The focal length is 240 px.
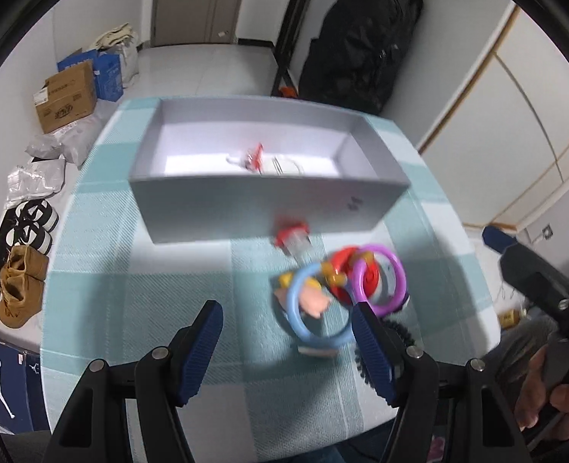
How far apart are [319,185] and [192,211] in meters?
0.075

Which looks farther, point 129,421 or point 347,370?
point 347,370

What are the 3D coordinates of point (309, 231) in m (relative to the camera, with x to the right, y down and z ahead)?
(0.018, 0.000, 0.175)

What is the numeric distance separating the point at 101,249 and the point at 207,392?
12.3 cm

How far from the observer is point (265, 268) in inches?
6.23

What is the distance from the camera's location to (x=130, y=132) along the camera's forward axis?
20.3 centimetres

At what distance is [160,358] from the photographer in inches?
2.55

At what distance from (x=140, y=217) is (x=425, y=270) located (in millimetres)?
250

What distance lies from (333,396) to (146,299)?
0.436 feet

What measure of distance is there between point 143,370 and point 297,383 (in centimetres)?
9.4

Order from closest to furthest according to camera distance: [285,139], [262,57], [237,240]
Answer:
[237,240], [285,139], [262,57]

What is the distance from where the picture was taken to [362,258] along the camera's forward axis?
5.66 inches

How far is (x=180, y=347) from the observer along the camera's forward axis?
7.2 cm

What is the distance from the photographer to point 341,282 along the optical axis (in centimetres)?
14.4

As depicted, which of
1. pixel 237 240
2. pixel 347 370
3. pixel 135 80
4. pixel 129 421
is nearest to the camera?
pixel 129 421

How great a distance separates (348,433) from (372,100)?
54.5 centimetres

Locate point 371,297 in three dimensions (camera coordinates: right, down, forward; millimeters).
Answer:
(66, 49, 164)

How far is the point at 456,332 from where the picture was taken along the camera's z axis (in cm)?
16.2

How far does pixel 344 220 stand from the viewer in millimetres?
173

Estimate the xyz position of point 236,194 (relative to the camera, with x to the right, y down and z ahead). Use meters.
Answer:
(-0.026, -0.021, 0.126)

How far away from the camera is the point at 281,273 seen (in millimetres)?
159

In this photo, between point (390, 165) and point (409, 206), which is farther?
point (409, 206)

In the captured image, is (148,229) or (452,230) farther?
(452,230)
